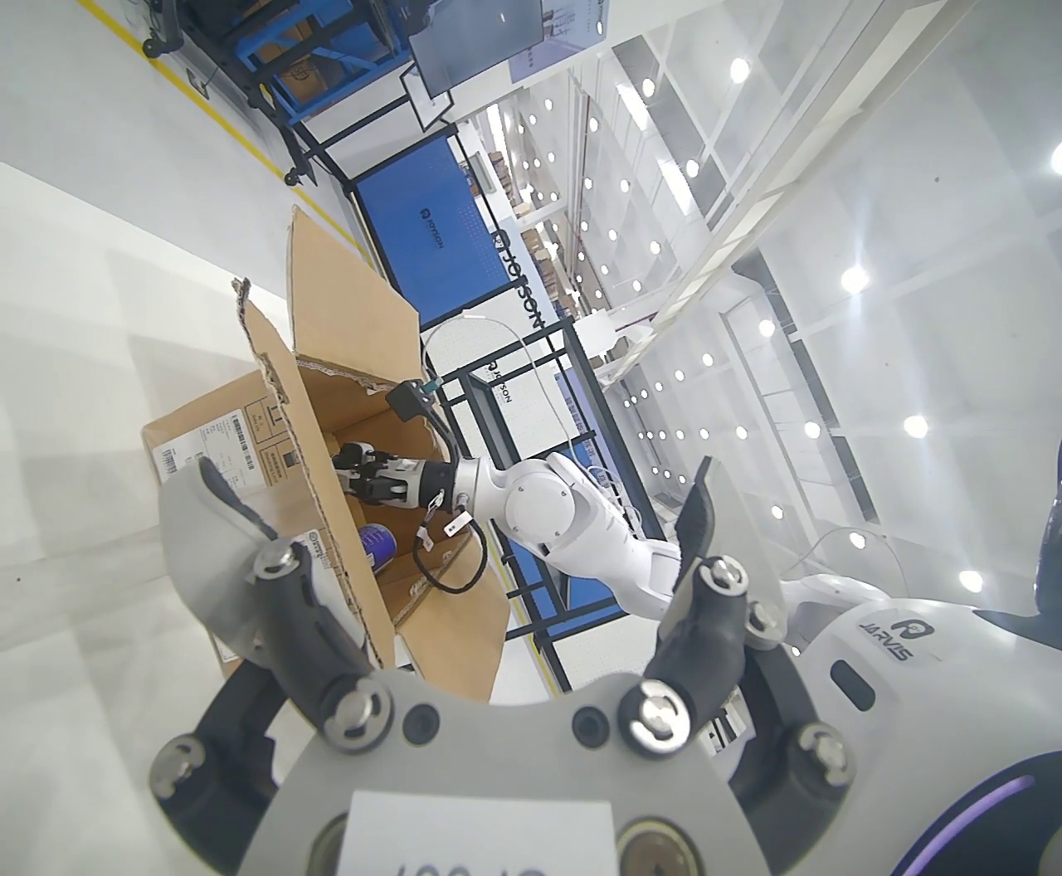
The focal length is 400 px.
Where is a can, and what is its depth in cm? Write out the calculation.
Pixel: (377, 539)
Edges: (371, 524), (387, 562)
Span in the image = √((387 − 371)² + (562 − 524)²) = 41 px
Real span ≈ 5.3 cm
Distance = focal length × real span ÷ span in the image = 400 × 5.3 ÷ 41 = 51.7 cm
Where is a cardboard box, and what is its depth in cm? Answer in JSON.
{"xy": [241, 433], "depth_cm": 31.8}
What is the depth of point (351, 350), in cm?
40.2
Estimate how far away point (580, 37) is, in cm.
289.1
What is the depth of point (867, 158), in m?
3.066
